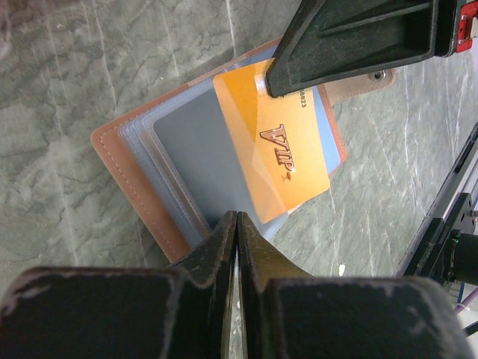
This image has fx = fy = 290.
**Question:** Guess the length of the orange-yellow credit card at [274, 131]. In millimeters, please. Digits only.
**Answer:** 83

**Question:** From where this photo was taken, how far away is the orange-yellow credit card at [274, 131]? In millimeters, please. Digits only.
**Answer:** 161

